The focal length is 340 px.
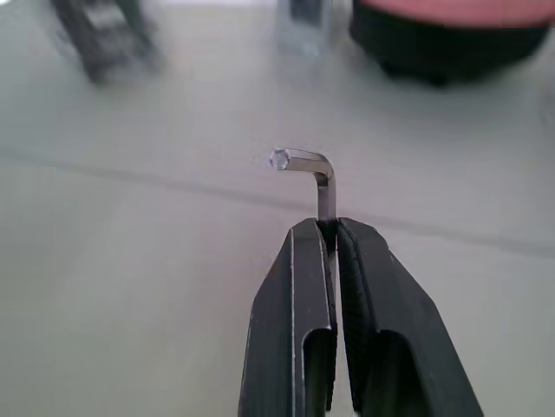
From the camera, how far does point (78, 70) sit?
1.197ft

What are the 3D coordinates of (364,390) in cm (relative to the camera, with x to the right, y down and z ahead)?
(1.7, 3.4, 6.3)

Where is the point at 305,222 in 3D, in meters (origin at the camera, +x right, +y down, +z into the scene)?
(0.008, 0.004, 0.089)

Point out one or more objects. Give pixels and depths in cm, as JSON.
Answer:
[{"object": "loose hex key", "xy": [322, 165], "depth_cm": 9.4}]

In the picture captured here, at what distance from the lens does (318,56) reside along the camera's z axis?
36.9 cm

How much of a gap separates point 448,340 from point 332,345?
20mm

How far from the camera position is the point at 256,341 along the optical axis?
5.8 cm

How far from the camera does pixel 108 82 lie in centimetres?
35.3

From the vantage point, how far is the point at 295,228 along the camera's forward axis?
0.277ft

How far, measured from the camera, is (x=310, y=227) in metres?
0.086

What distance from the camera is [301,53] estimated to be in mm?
374

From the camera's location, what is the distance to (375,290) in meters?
0.063
